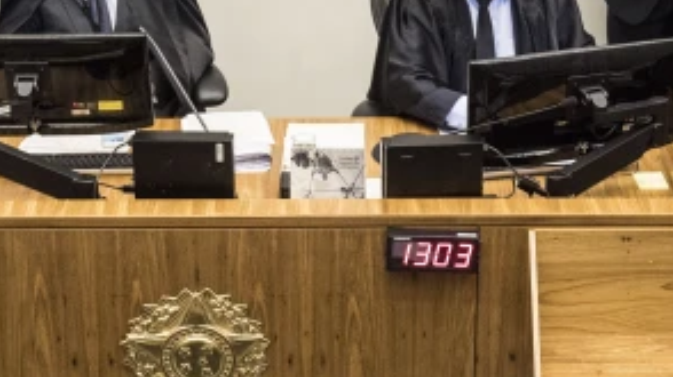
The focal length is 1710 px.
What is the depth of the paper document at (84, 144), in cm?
433.6
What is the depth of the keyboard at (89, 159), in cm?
420.7
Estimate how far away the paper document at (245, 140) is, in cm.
424.2
